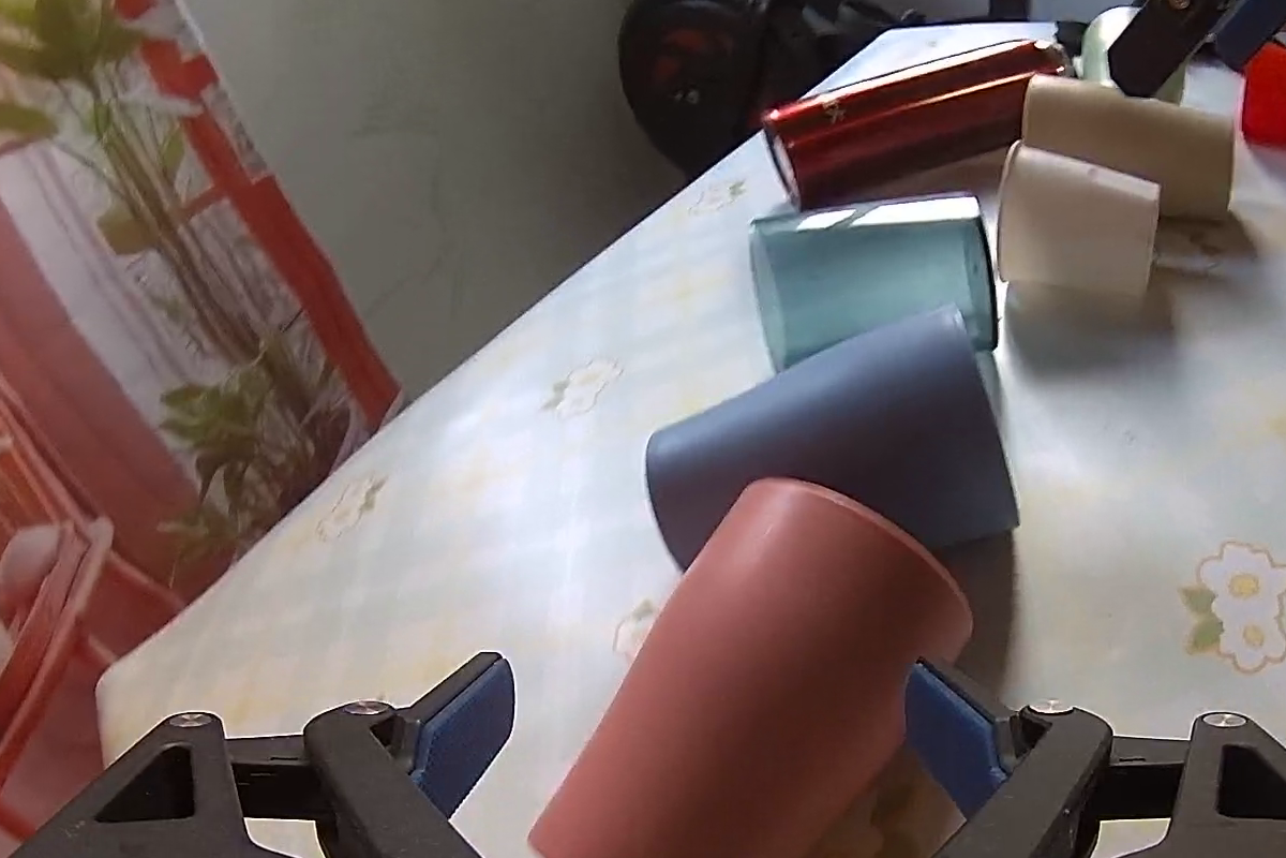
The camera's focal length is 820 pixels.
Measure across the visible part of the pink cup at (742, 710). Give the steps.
Physical size ~ 5.6 cm
Opposite edges: (641, 646), (865, 789)
Size in pixels = sqrt((865 - 641)**2 + (789 - 646)**2) = 266 px
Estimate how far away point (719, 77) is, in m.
1.21
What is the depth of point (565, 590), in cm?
26.6
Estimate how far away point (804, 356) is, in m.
0.27
